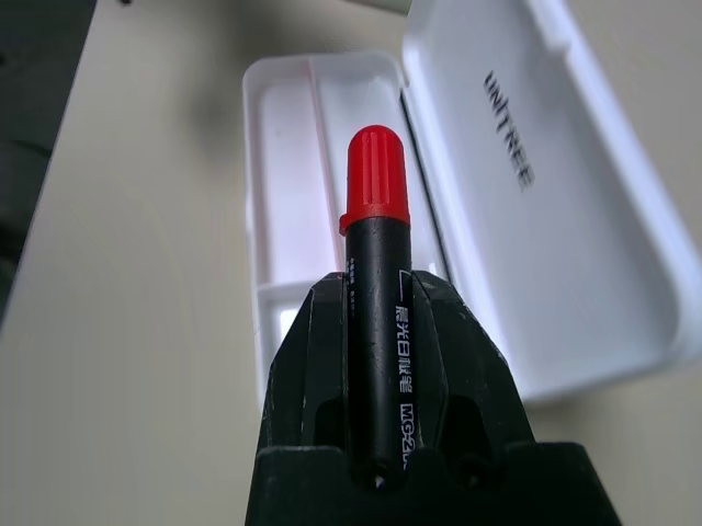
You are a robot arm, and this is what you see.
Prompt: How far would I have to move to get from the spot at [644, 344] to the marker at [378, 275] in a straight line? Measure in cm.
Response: 6.3

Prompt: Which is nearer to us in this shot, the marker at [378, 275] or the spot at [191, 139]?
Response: marker at [378, 275]

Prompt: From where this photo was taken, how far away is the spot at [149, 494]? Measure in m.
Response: 0.160

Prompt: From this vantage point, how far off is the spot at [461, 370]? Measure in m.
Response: 0.083

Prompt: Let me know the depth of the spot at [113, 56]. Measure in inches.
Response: 9.9

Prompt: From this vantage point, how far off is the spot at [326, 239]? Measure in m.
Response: 0.204

